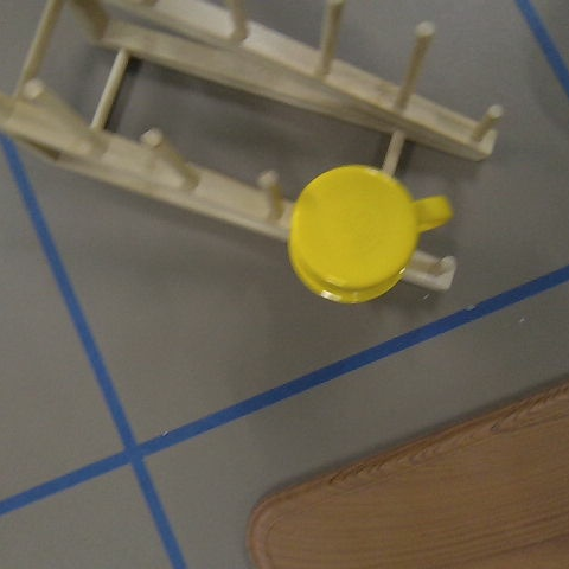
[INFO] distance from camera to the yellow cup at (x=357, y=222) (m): 0.28
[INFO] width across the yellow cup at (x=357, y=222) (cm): 7
